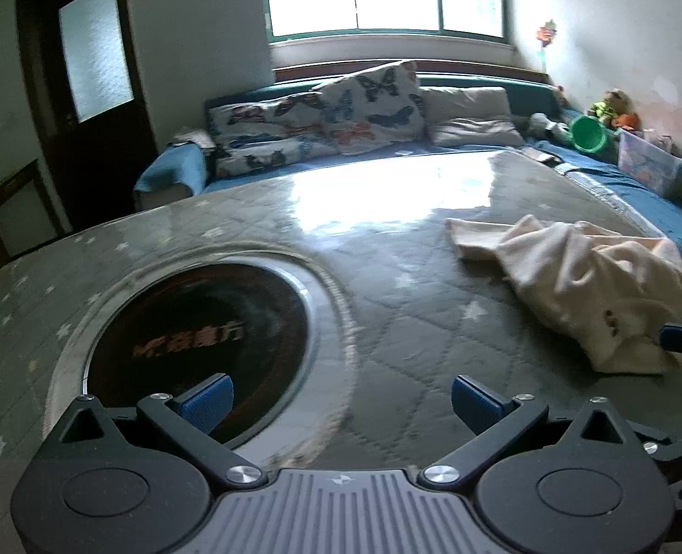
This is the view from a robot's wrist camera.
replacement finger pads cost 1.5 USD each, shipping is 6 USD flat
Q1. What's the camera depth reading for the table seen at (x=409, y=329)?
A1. 258 millimetres.

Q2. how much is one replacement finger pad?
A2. 1.5 USD

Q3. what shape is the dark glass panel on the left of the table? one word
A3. round

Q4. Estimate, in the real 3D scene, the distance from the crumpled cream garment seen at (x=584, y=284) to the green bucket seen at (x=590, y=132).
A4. 2051 millimetres.

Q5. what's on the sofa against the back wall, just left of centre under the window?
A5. Those are white cushions with a butterfly pattern.

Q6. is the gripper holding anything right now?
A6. no, nothing

